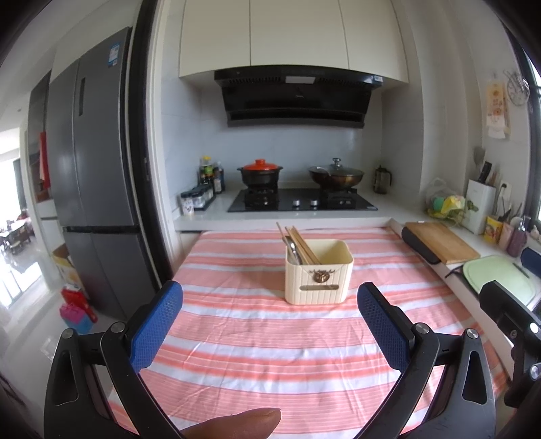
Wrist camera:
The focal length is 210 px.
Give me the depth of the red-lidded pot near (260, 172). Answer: around 1058 mm
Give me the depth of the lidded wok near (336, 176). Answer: around 989 mm
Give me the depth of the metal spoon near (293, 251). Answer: around 550 mm
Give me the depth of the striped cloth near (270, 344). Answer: around 391 mm
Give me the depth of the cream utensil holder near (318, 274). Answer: around 457 mm
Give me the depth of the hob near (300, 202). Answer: around 1085 mm
